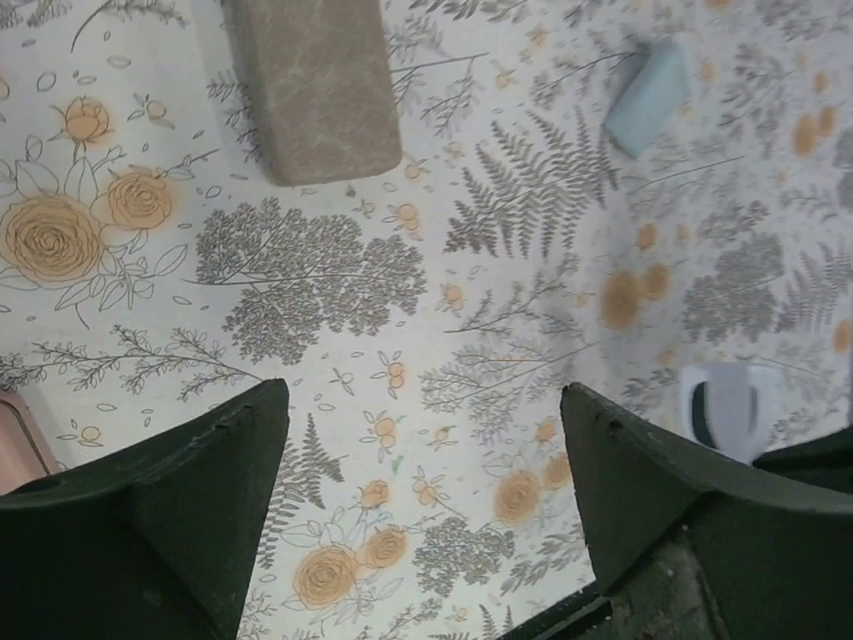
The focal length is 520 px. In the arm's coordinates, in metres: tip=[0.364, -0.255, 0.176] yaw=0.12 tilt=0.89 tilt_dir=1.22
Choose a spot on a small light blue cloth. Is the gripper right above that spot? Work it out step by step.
Small light blue cloth: pixel (659, 90)
Going straight down, the gripper lands at: (283, 332)
Offset right in the image ~ 0.259 m
Offset up in the image ~ 0.166 m
Image right, in the arm's axes = (cos(yaw), sin(yaw)) = (cos(0.12), sin(0.12)) = (0.993, 0.120)
Image up, in the arm's axes = (-sin(yaw), cos(yaw)) = (-0.120, 0.993)
Move = offset right * image right + offset up * image up = 0.259 * (0.993, 0.120) + 0.166 * (-0.120, 0.993) = (0.237, 0.196) m
Target = tip + move = (0.364, -0.255) + (0.237, 0.196) = (0.601, -0.059) m
Length of the move = sqrt(0.237**2 + 0.196**2) = 0.308 m
Lined up (within 0.02 m)? 0.308 >= 0.02, so no
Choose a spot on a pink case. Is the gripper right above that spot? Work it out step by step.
Pink case: pixel (28, 460)
Going straight down, the gripper lands at: (283, 332)
Offset right in the image ~ -0.114 m
Offset up in the image ~ -0.047 m
Image right, in the arm's axes = (cos(yaw), sin(yaw)) = (cos(0.12), sin(0.12)) = (0.993, 0.120)
Image up, in the arm's axes = (-sin(yaw), cos(yaw)) = (-0.120, 0.993)
Move = offset right * image right + offset up * image up = -0.114 * (0.993, 0.120) + (-0.047) * (-0.120, 0.993) = (-0.108, -0.060) m
Target = tip + move = (0.364, -0.255) + (-0.108, -0.060) = (0.256, -0.315) m
Length of the move = sqrt((-0.108)**2 + (-0.060)**2) = 0.124 m
Lined up (within 0.02 m)? 0.124 >= 0.02, so no
